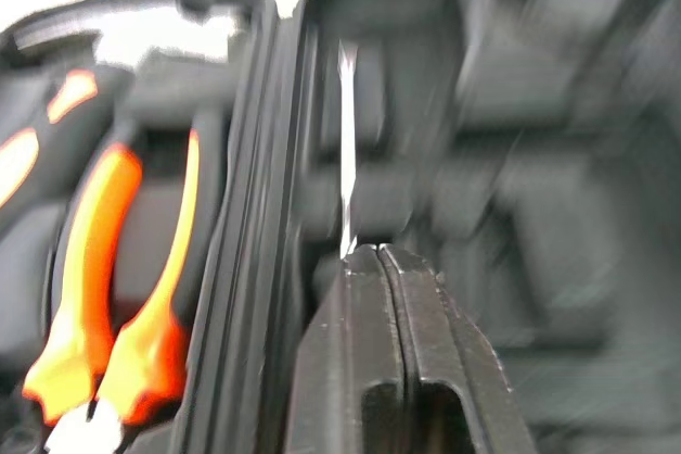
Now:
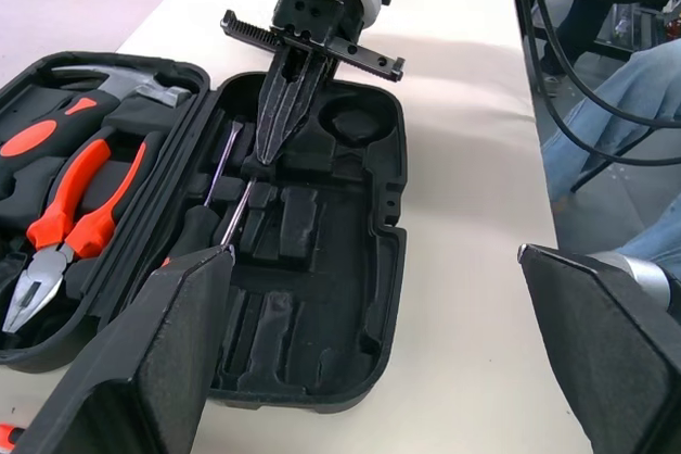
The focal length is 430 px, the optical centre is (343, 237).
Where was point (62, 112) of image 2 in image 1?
[44, 118]
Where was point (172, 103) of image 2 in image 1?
[222, 58]
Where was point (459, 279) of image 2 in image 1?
out of view
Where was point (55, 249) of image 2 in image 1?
[85, 417]
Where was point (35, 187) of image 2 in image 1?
[26, 276]
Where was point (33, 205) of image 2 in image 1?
[28, 319]
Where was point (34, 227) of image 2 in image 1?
[36, 374]
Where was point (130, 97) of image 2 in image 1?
[149, 60]
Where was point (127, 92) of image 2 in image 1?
[142, 57]
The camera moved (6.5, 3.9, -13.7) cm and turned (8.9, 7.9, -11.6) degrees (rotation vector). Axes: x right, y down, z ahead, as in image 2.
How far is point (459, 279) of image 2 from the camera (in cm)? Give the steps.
In image 1: out of view, so can't triangulate
Depth by eye ~ 25.5 cm
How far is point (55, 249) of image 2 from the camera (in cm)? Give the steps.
In image 1: (85, 417)
Lens distortion: small
Corrected for the turn = (85, 417) rotated by (-8.9, -7.9, 11.6) degrees = (-75, 452)
Shift in y = 452 - 249 = 203 px
Pixels from centre = 452 - 237 = 215 px
Depth = (focal length * move down - pixels from centre * move ahead) / shift = (430 * 3.9 - 215 * (-13.7)) / 203 = (1677 - (-2945.5)) / 203 = 4622.5 / 203 = 22.8 cm
